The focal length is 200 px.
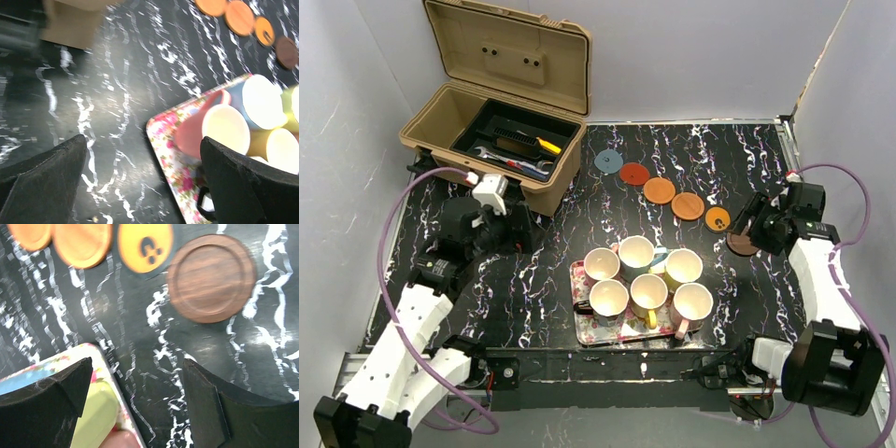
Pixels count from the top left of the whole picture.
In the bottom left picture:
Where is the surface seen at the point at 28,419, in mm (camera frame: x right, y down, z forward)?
(-41, 28, 67)

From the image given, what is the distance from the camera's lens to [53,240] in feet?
0.918

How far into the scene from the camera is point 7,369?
401mm

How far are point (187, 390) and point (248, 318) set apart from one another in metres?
0.125

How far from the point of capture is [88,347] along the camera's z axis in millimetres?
291

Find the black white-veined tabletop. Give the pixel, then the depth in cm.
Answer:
(274, 345), 20.8 cm

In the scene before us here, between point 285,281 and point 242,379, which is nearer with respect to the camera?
point 285,281

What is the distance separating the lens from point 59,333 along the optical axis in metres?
0.321

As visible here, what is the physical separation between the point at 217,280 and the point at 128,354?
147 mm

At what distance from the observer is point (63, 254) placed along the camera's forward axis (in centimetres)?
27.2

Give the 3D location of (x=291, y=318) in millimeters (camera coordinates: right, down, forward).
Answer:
(137, -17, 197)

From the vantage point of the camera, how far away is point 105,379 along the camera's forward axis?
300mm

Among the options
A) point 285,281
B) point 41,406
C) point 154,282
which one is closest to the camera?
point 41,406

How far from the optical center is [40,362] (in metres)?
0.336

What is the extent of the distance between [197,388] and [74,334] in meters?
0.248

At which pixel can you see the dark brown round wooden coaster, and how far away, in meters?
[211,277], 0.211 meters

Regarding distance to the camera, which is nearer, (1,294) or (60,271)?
(60,271)

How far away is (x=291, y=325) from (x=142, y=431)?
23.9cm

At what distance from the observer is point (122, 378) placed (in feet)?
0.967
